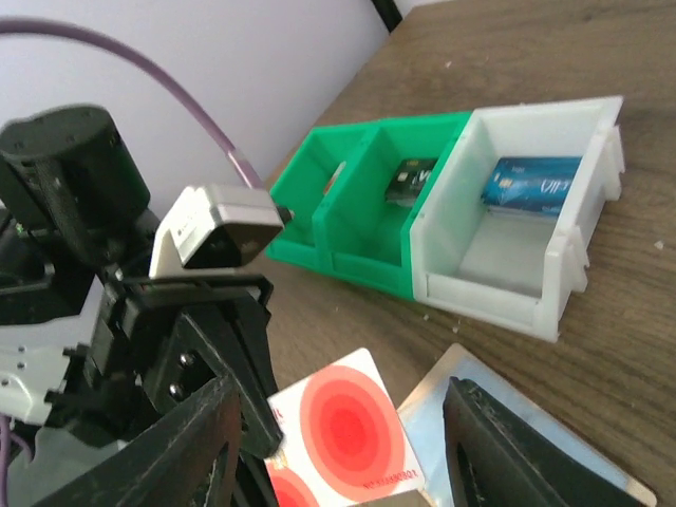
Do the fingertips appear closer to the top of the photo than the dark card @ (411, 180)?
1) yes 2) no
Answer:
2
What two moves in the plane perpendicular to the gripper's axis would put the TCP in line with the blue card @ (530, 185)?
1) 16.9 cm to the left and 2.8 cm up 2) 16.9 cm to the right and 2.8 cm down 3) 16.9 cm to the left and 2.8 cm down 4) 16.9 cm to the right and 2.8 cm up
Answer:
2
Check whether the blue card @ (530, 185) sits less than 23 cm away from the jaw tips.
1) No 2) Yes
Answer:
1
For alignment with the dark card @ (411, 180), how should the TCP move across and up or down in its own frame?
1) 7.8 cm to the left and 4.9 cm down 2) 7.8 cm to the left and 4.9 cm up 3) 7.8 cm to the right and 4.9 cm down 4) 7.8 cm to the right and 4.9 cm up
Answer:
3
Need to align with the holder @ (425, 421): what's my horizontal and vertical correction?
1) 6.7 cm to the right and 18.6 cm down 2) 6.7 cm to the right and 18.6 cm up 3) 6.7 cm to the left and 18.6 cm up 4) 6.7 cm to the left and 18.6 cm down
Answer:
1
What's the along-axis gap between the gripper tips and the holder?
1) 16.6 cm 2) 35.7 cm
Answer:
1
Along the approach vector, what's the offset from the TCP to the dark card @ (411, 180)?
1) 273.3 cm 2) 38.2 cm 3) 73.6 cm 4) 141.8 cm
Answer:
2
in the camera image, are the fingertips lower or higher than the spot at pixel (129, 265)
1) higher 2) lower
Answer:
2
